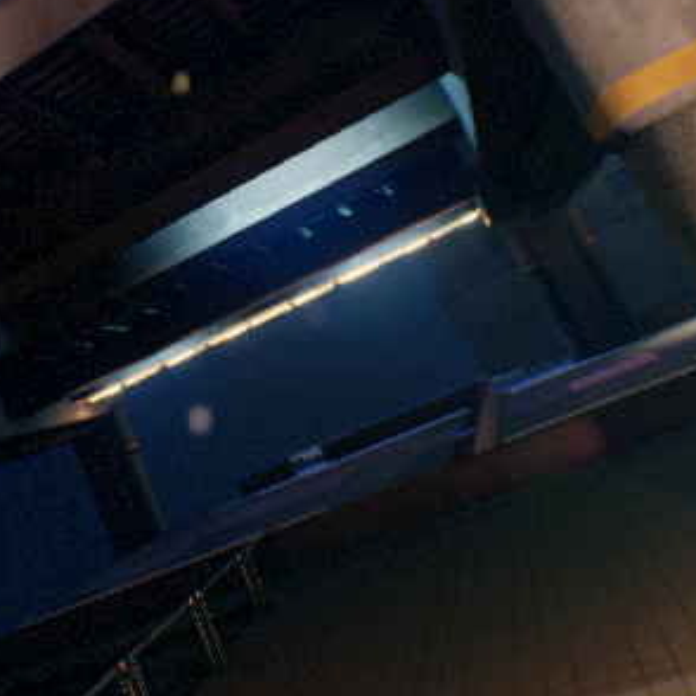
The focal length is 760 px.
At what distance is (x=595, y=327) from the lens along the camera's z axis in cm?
3739

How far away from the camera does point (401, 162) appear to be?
19.1 meters

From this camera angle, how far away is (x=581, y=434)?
55.6 feet

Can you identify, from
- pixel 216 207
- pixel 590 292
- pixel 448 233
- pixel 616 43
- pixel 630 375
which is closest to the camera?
pixel 616 43

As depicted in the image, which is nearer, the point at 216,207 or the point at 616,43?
the point at 616,43

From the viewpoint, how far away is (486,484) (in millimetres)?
17338

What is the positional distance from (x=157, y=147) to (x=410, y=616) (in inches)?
333

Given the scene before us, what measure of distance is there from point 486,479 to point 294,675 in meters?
7.06

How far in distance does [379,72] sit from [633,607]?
809 cm

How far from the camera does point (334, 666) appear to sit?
444 inches

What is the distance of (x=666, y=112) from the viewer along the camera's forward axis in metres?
7.63

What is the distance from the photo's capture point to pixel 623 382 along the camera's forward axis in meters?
26.1

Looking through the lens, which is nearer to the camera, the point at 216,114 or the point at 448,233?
the point at 216,114

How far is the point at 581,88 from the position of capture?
26.6 feet

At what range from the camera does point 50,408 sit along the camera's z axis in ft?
117

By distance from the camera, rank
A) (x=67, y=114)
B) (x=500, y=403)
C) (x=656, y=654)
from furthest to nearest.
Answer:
(x=500, y=403) → (x=67, y=114) → (x=656, y=654)

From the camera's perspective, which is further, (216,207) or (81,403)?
(81,403)

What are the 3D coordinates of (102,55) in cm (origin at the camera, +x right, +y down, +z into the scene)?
(-362, -434, 1027)

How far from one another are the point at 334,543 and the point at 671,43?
42.9 ft

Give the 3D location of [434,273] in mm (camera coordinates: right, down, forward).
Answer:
(4961, -5048, 49636)

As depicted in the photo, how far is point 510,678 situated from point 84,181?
9.97 meters

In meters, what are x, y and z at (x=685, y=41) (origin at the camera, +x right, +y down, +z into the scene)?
(3.05, -2.92, 7.49)

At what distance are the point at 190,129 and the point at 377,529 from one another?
9708mm
